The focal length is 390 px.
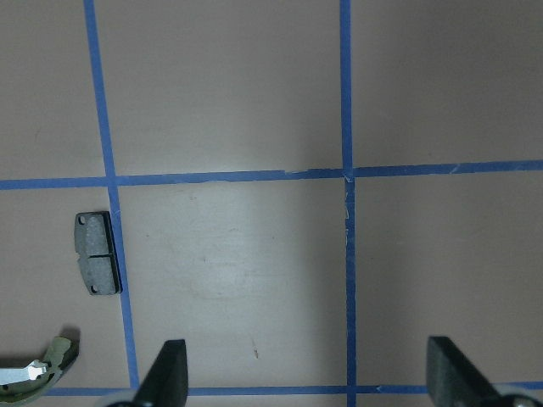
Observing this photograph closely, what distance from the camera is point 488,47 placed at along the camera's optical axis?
36.6cm

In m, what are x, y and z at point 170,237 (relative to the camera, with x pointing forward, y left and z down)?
(0.411, 0.107, 0.034)

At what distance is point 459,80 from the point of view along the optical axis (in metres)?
0.373

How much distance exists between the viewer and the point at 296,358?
0.430 m

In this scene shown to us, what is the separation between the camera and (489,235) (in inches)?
15.67

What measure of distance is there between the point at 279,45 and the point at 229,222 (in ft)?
0.591

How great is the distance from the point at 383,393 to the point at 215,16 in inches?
16.86

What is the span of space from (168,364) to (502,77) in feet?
1.279

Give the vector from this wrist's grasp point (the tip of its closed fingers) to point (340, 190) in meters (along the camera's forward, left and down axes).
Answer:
(0.235, -0.055, -0.072)

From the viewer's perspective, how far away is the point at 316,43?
37.1 centimetres

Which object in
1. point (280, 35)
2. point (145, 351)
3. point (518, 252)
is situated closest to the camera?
point (280, 35)

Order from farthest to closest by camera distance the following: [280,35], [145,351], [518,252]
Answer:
[145,351]
[518,252]
[280,35]

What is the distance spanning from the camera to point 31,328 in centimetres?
43.5

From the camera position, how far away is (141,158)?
0.397 meters

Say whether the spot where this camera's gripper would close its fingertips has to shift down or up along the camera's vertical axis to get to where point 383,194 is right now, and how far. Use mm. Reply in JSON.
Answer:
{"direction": "up", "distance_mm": 68}

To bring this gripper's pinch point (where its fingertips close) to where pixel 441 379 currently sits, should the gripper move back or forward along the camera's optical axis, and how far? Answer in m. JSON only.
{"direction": "back", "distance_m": 0.028}

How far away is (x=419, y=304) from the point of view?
1.358 feet

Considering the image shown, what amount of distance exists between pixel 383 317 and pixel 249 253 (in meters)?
0.159

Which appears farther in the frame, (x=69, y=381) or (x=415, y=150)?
(x=69, y=381)

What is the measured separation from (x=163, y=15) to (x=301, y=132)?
0.561ft

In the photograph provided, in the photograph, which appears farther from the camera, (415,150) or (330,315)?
(330,315)

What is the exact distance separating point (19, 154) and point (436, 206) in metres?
0.426

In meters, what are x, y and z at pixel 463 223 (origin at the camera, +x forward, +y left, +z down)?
(0.397, -0.192, 0.019)

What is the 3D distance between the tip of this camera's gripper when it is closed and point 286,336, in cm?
27.9

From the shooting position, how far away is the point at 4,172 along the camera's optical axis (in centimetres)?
40.4

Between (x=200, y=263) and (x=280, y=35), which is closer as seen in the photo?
(x=280, y=35)

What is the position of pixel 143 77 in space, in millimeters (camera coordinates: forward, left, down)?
(383, 126, -124)
